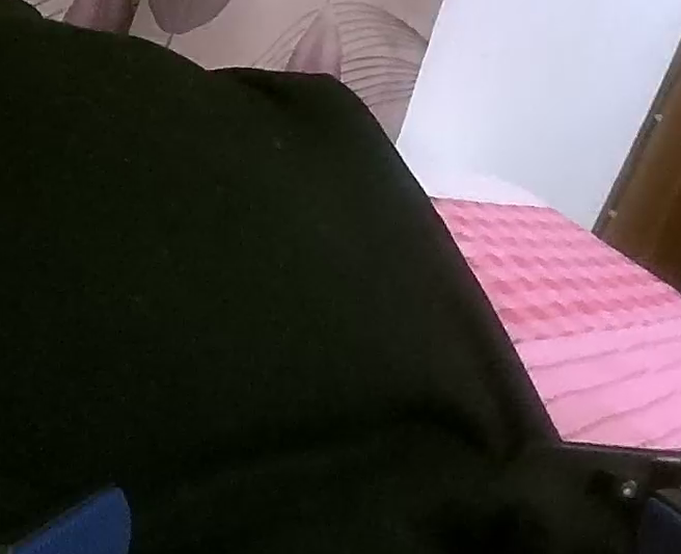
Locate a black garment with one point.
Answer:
(150, 302)

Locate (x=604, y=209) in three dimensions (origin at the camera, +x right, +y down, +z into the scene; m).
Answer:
(0.319, -0.084, 0.889)

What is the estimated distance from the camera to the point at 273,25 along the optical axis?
465 millimetres

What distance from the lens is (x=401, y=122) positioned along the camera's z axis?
0.605 metres

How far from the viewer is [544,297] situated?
423mm

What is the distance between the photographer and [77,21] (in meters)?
0.403

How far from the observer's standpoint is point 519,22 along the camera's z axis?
62.8 cm

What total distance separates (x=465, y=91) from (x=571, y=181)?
23.3cm

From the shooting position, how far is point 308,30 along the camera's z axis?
19.65 inches

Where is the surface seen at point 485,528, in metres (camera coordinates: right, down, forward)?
(0.037, 0.065, 0.188)

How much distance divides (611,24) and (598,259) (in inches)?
11.96

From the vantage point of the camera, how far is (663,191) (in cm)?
96.1

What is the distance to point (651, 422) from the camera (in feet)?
1.071

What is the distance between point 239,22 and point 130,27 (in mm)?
65
